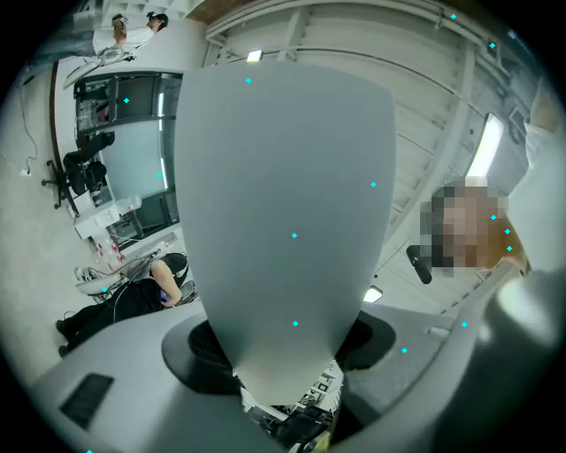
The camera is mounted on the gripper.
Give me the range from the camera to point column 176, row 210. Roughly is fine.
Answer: 3.1 m
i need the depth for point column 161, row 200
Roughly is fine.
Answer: 2.6 m
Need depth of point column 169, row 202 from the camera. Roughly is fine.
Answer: 2.8 m
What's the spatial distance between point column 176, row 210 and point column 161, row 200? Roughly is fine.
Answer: 0.5 m
